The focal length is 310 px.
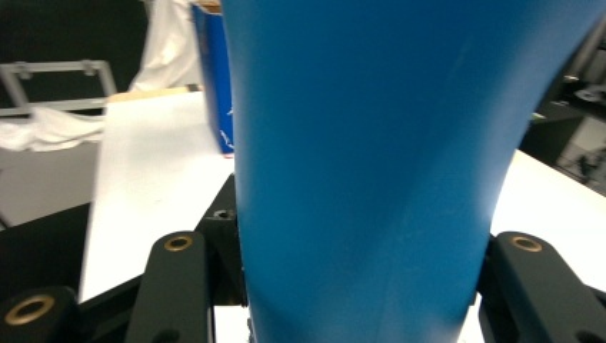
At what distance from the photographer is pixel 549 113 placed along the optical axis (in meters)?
1.431

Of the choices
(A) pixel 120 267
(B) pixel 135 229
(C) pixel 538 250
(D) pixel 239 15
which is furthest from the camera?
(B) pixel 135 229

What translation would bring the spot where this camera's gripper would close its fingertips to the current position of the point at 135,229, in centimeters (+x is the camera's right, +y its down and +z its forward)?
(-16.5, 4.8, 17.6)

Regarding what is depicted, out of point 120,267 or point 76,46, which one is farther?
point 76,46

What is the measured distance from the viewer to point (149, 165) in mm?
371

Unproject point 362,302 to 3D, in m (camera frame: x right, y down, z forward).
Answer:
(0.012, 0.026, 0.061)

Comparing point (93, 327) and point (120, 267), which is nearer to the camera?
point (93, 327)

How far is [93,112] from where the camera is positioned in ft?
5.637

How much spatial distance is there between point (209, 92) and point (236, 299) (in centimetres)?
34.3

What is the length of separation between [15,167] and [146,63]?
785 mm

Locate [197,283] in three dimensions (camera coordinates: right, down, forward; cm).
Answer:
(-2.1, 2.2, 6.1)

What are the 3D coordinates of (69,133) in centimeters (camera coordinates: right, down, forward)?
(-121.7, -19.5, 160.9)

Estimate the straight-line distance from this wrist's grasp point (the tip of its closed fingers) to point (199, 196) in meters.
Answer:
0.249

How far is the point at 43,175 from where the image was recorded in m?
1.433

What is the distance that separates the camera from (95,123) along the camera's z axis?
1.652 meters

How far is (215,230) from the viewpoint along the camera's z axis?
3.20 inches

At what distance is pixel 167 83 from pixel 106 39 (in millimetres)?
338

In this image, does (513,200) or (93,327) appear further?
(513,200)

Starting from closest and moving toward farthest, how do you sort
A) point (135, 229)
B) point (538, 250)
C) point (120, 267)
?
point (538, 250), point (120, 267), point (135, 229)

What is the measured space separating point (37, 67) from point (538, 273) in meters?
2.035

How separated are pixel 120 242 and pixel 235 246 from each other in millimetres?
247

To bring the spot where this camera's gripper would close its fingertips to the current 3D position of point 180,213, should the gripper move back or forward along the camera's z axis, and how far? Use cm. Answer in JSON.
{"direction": "forward", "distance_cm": 19.5}

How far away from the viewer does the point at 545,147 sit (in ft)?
4.803

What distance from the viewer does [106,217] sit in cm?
29.8

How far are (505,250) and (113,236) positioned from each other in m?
0.305

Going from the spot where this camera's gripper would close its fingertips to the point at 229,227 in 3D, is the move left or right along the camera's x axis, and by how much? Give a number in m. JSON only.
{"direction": "left", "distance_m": 0.028}

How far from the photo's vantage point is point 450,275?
0.062 m
